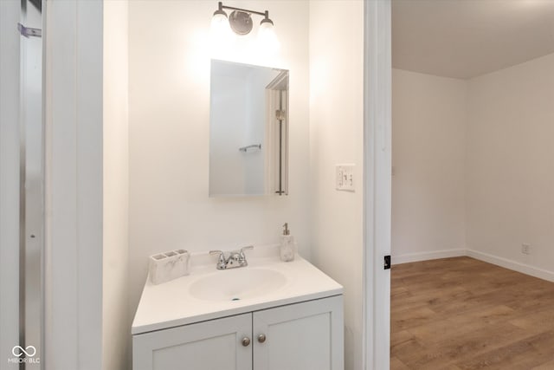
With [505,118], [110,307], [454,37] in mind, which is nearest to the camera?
[110,307]

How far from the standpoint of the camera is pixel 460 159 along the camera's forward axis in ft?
11.7

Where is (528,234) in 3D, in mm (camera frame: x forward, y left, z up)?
(2953, -2932, -575)

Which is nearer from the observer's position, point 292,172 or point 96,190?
point 96,190

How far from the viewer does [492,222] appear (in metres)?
3.30

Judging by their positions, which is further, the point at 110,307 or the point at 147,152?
the point at 147,152

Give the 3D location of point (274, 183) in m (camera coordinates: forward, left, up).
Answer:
(1.43, 0.01, 0.01)

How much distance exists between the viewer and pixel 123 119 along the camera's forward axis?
3.50 feet

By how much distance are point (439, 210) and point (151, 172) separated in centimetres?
363

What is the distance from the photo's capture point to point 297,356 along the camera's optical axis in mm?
990

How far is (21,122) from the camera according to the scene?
60 cm

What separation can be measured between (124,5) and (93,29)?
21.9 inches

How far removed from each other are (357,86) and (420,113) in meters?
2.76

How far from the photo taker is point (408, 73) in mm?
3246

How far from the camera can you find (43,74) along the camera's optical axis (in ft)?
2.06

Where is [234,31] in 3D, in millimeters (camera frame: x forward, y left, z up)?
(1334, 226, 807)

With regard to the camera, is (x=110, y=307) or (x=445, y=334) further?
(x=445, y=334)

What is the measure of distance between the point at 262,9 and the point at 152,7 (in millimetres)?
568

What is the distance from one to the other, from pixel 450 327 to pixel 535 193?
209cm

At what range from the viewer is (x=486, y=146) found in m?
3.34

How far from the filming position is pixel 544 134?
2793 mm

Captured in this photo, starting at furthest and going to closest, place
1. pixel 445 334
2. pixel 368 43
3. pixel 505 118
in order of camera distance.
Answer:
pixel 505 118
pixel 445 334
pixel 368 43

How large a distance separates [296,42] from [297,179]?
31.7 inches
